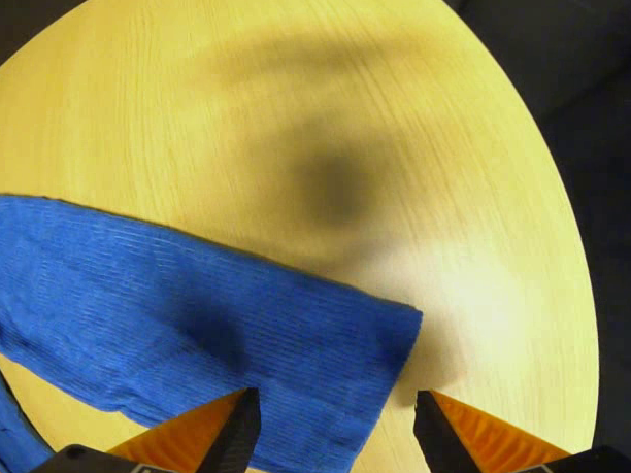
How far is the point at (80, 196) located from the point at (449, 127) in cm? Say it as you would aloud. Twenty-three centimetres.
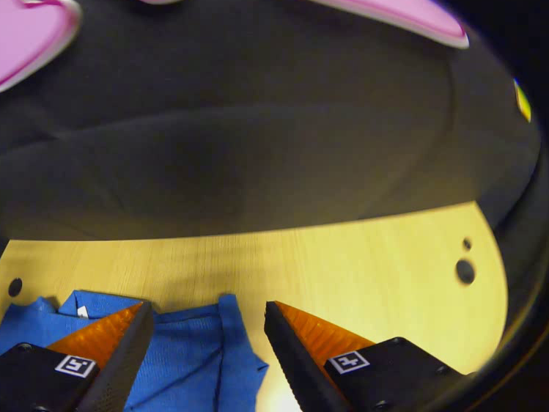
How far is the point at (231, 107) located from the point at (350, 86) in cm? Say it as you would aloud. Nine centimetres.
